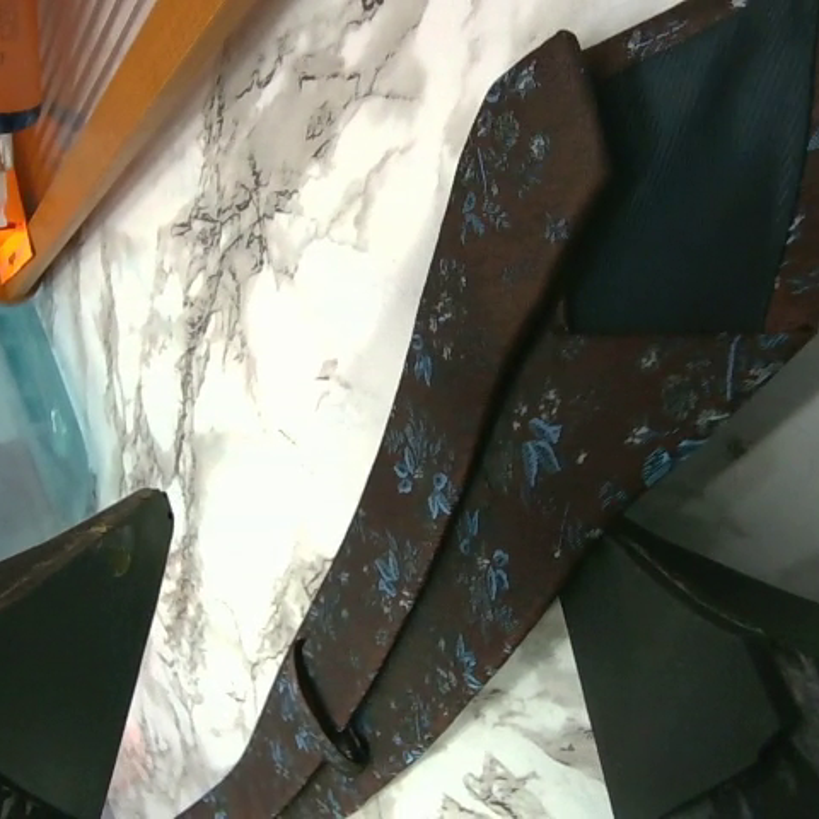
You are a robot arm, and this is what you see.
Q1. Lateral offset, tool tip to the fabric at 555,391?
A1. 4.0 centimetres right, approximately.

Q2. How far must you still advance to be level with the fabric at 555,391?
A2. 0.6 centimetres more.

